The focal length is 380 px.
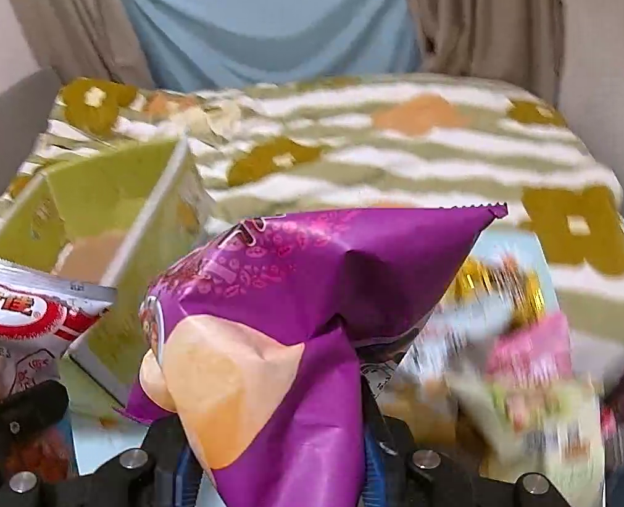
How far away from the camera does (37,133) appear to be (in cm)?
117.9

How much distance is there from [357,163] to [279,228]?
0.75m

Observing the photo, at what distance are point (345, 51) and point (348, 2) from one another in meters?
0.22

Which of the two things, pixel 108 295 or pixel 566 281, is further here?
pixel 566 281

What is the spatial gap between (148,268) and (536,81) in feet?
4.86

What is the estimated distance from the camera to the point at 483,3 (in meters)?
0.99

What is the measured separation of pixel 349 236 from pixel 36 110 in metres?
1.67

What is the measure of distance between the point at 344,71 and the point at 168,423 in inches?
64.15

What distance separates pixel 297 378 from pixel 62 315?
12.1 centimetres

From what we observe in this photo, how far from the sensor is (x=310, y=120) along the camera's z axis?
1.04 m

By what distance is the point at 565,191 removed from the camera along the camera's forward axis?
0.67 metres

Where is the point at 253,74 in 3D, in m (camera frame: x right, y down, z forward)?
(-0.237, -0.794, 1.527)

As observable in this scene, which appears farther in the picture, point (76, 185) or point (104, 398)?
point (76, 185)

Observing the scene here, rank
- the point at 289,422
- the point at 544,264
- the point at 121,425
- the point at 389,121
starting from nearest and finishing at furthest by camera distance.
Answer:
the point at 289,422
the point at 121,425
the point at 544,264
the point at 389,121

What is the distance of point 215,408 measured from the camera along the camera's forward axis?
79 millimetres

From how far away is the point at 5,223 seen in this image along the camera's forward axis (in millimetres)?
375

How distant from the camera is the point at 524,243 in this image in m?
0.38

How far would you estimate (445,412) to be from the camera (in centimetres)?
18.1

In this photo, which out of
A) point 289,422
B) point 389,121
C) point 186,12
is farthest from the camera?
point 186,12

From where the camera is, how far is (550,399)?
14.4cm

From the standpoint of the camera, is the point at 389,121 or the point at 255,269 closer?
the point at 255,269

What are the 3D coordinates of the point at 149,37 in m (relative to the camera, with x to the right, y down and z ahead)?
(-0.688, -0.982, 1.376)

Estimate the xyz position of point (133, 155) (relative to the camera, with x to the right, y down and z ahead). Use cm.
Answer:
(-22.6, -13.1, 43.8)
